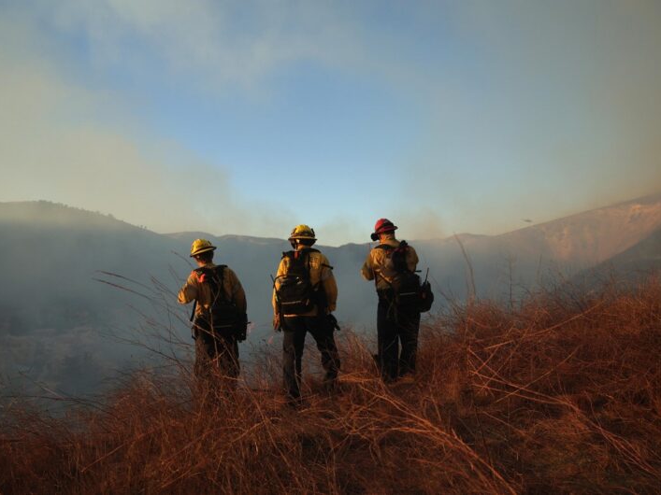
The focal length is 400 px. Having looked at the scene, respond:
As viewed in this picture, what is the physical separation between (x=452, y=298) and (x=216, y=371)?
336 cm

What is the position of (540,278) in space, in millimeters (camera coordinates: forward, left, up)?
(6309, -3319, -502)

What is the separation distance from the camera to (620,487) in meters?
2.09

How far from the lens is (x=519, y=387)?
291 centimetres

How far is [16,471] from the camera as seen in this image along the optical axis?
2966 mm

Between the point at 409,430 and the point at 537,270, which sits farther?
the point at 537,270

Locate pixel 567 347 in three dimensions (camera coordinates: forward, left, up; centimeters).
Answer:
(385, -228, -97)

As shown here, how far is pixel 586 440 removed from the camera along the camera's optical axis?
264cm

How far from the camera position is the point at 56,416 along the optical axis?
355cm

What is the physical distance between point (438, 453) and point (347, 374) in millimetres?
1658

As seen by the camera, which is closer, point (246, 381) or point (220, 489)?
point (220, 489)

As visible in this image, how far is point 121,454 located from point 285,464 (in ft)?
4.58

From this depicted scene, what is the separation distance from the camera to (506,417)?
122 inches

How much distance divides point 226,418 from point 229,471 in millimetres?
385

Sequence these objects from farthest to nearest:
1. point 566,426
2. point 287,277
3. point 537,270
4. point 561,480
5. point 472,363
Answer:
1. point 537,270
2. point 287,277
3. point 472,363
4. point 566,426
5. point 561,480

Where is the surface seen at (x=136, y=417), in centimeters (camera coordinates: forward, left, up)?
(318, 154, -135)

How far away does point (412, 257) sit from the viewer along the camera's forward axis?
5.26 meters

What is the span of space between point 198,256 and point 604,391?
4.26 m

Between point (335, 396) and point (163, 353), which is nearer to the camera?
point (163, 353)

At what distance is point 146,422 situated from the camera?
3202mm

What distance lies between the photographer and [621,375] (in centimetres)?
323

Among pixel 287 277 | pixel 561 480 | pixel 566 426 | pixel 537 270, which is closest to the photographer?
pixel 561 480

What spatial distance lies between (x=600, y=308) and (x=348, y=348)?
10.0 ft
